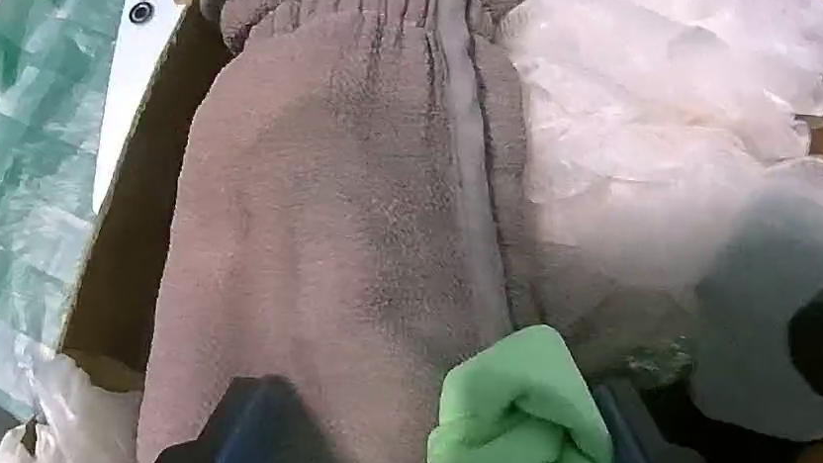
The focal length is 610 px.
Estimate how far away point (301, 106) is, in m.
0.120
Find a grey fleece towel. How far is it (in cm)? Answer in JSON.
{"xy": [351, 185], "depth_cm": 11.6}
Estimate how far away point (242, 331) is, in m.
0.116
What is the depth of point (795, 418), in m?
0.120
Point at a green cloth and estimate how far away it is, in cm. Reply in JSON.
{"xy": [516, 449], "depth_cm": 9.6}
